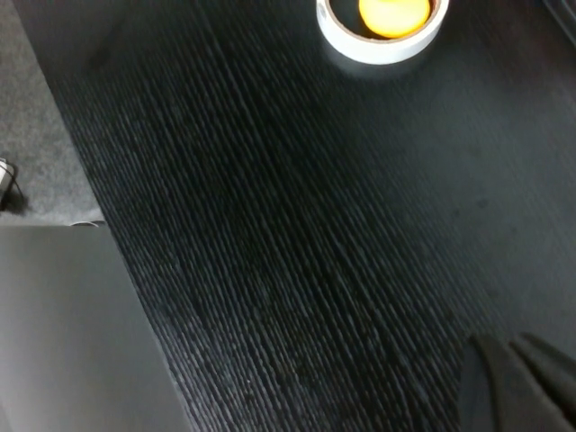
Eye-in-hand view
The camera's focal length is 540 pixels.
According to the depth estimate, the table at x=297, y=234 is 37.9 centimetres from the camera.
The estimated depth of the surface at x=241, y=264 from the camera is 37.6 centimetres.
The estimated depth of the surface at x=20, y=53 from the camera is 127.2 centimetres.
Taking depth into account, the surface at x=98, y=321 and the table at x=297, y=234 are 30.5 centimetres apart.
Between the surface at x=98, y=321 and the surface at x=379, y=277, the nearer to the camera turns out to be the surface at x=379, y=277.
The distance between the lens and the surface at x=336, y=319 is 36.5 centimetres.
